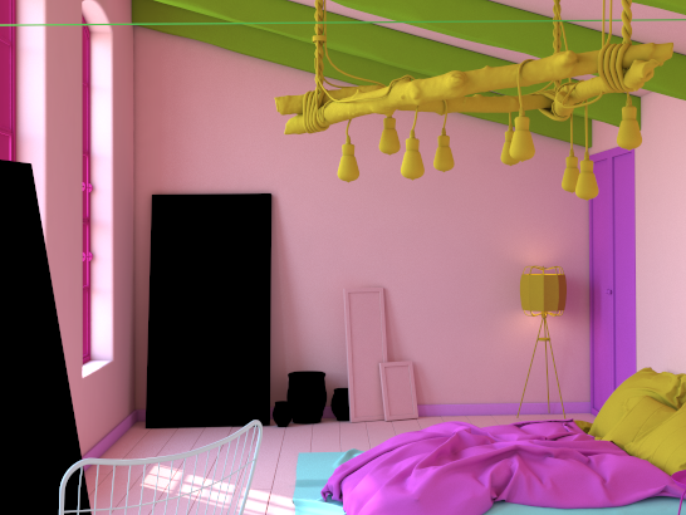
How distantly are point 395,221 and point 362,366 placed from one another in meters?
1.45

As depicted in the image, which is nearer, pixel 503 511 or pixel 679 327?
pixel 503 511

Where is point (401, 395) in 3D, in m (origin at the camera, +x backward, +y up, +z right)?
(-10.86, -1.33, 0.57)

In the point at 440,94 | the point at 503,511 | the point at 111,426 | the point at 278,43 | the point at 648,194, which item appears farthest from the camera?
the point at 278,43

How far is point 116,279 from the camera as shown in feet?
33.0

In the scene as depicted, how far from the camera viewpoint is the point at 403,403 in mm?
10844

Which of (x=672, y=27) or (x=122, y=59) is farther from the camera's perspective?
(x=122, y=59)

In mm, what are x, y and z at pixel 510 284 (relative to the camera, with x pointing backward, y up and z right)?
(-11027, -269, 1672)

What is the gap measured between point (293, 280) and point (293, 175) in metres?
1.04

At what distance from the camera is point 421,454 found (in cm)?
715

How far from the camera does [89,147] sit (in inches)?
389

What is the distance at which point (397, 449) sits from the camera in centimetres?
748

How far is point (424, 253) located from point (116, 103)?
326 centimetres

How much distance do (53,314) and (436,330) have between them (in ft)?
17.5

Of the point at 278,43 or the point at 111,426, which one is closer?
the point at 111,426

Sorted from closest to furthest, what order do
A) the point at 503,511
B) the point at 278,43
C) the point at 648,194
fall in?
1. the point at 503,511
2. the point at 648,194
3. the point at 278,43

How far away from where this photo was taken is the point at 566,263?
36.2 feet

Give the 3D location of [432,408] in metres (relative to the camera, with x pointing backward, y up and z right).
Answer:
(-11.01, -1.49, 0.89)

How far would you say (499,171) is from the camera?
10998 millimetres

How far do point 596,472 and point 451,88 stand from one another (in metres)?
3.25

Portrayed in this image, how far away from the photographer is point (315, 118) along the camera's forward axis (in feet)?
17.1

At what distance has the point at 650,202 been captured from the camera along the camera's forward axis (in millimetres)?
8897

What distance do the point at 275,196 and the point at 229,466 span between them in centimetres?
314
